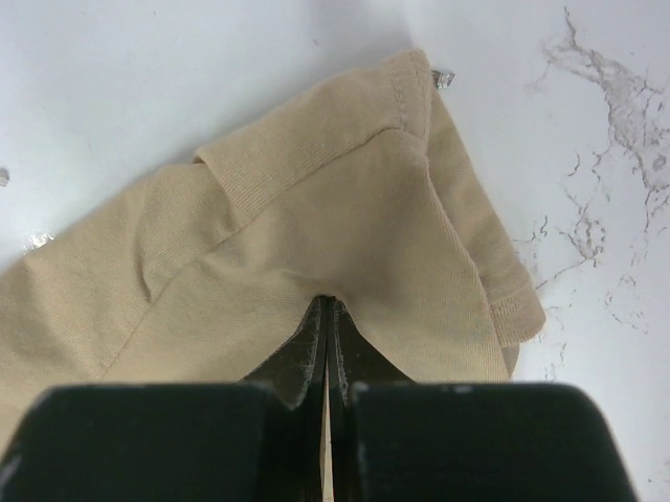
From the viewpoint of this shot, is the sleeve hem at (x=304, y=136) under 29 cm away?
Answer:
yes
At what distance from the camera does the spot at pixel (x=505, y=194) appear, in cm? Round it.
Answer:
The spot at pixel (x=505, y=194) is at a depth of 14 cm.
Please tell me the depth of the spot at pixel (x=620, y=196) as seen from the camera. Use cm. Round it.
Answer:
The scene depth at the spot at pixel (x=620, y=196) is 14 cm.
